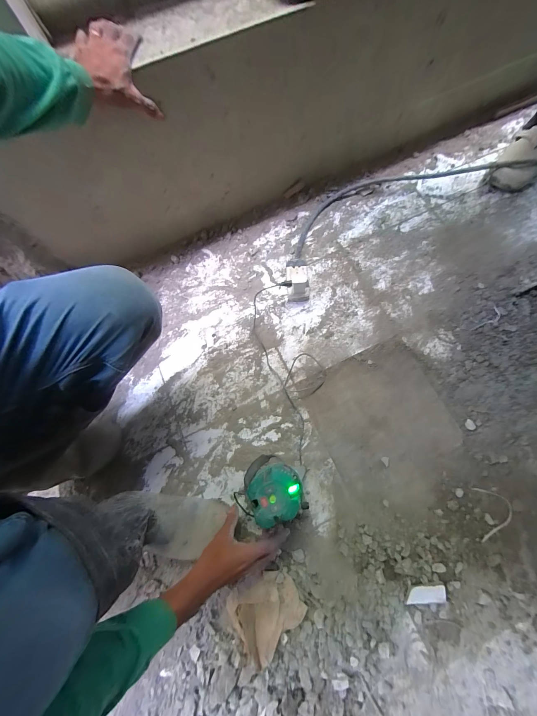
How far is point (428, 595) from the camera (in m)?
0.50
